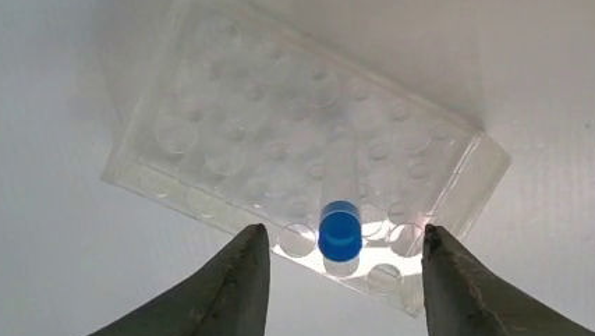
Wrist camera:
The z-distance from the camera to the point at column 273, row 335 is 0.283 m.
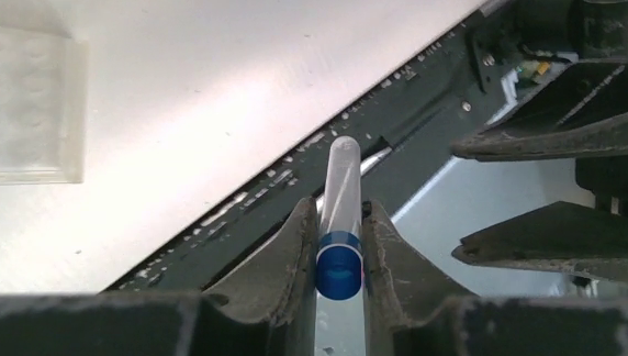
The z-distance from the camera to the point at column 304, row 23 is 0.351 m.
